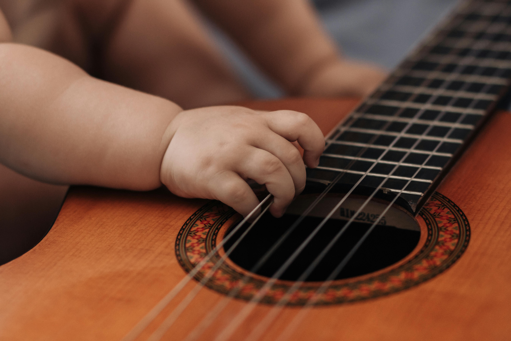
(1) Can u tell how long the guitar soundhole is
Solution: Lengthwise, the guitar soundhole comes in at around 8.4 centimetres.
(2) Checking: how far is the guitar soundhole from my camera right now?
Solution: Measured from the camera, the guitar soundhole is 29.4 centimetres away.
